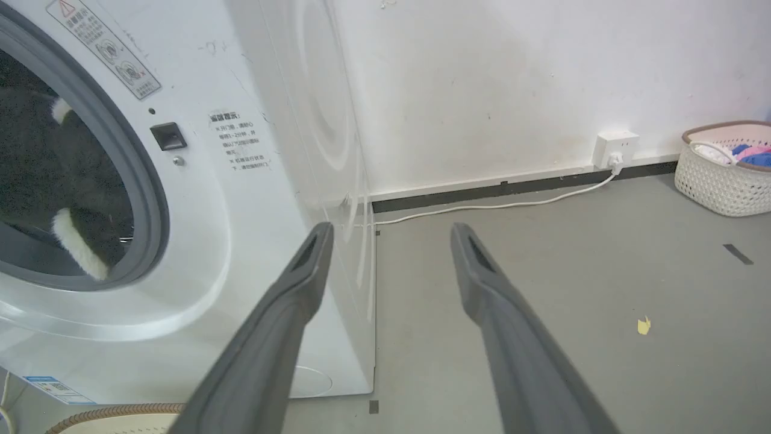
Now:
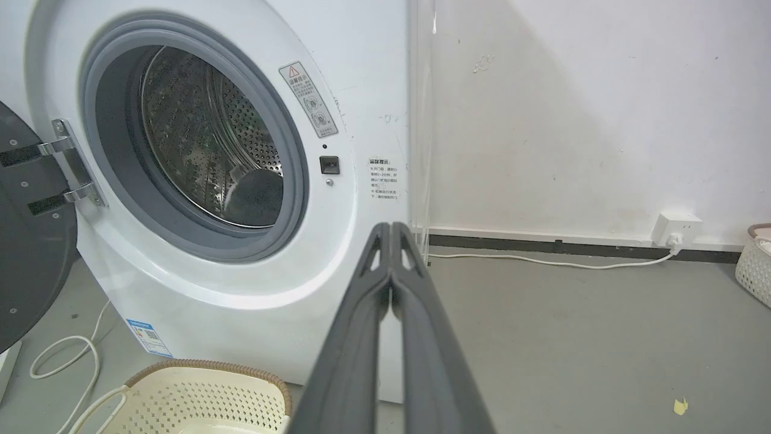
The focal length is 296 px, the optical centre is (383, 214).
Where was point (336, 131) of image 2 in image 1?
[158, 86]
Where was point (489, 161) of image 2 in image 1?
[418, 109]
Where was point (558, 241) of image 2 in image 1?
[503, 183]
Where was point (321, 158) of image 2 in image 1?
[154, 129]
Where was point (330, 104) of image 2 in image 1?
[130, 45]
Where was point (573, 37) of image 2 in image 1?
out of view
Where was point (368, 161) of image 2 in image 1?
[210, 119]
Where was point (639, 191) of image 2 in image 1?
[574, 115]
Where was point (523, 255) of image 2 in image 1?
[472, 204]
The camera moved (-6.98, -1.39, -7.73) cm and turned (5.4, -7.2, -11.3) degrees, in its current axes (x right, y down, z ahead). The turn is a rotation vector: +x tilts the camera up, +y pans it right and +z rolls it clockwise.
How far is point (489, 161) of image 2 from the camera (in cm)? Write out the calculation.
Match in image 1: (418, 109)
Lens distortion: small
Without the rotation = (418, 109) rotated by (-5.4, 7.2, 11.3) degrees = (472, 149)
Parallax in x = 472 − 489 = -17 px
Pixels from centre = 472 − 383 = 89 px
Depth = (focal length × move right − pixels from centre × move ahead) / parallax = (296 × (-6.98) − 89 × (-7.73)) / (-17) = (-2066.08 − (-687.97)) / (-17) = -1378.11 / (-17) = 81.1 cm
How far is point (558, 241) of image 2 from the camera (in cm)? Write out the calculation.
Match in image 1: (503, 183)
Lens distortion: small
Without the rotation = (503, 183) rotated by (-5.4, 7.2, 11.3) degrees = (550, 239)
Parallax in x = 550 − 558 = -8 px, too small to triangulate
Depth ≈ 87.0 cm
